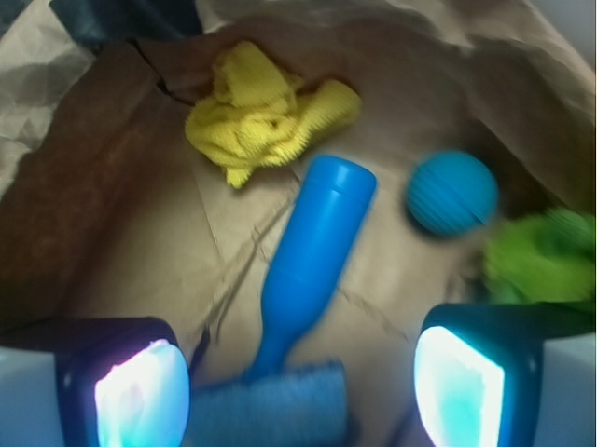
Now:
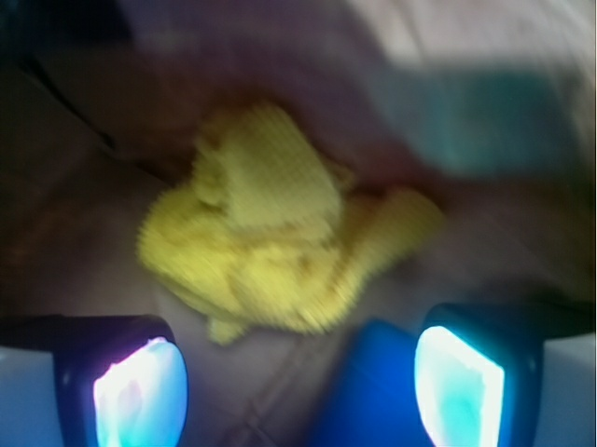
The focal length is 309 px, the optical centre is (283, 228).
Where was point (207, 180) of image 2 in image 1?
[221, 89]
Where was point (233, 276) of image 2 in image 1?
[237, 132]
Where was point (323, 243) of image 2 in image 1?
[284, 113]
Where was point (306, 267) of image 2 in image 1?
[275, 125]
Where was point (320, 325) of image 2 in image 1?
[286, 156]
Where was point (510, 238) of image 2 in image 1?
[403, 104]
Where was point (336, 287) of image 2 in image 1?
[293, 136]
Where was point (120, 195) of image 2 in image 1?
[170, 117]
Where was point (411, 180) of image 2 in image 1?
[332, 74]
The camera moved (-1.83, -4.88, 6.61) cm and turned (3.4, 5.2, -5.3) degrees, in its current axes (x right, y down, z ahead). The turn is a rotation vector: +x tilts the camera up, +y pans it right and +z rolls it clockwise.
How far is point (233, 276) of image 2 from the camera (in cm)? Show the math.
Match in image 1: (237, 132)
Lens distortion: small
Without the rotation = (237, 132) rotated by (-3.4, -5.2, 5.3) degrees = (217, 145)
Shift in y = 145 − 276 = -131 px
Pixels from centre = 145 − 228 = -83 px
Depth = (focal length × move down − pixels from centre × move ahead) ÷ shift = (309 × (-4.88) − (-83) × 6.61) ÷ (-131) = (-1507.92 − (-548.63)) ÷ (-131) = -959.29 ÷ (-131) = 7.3 cm
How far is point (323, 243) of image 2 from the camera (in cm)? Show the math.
Match in image 1: (284, 113)
Lens distortion: small
Without the rotation = (284, 113) rotated by (-3.4, -5.2, 5.3) degrees = (266, 132)
Shift in y = 132 − 243 = -111 px
Pixels from centre = 132 − 228 = -96 px
Depth = (focal length × move down − pixels from centre × move ahead) ÷ shift = (309 × (-4.88) − (-96) × 6.61) ÷ (-111) = (-1507.92 − (-634.56)) ÷ (-111) = -873.36 ÷ (-111) = 7.9 cm
